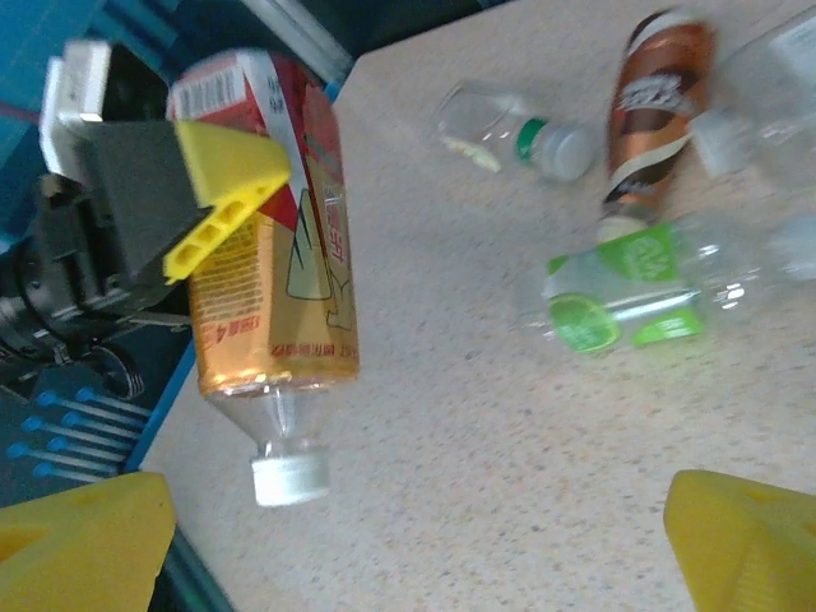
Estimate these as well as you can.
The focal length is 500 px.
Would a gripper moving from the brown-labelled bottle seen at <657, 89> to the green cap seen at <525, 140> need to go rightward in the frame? No
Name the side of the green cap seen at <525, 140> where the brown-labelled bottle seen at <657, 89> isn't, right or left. Left
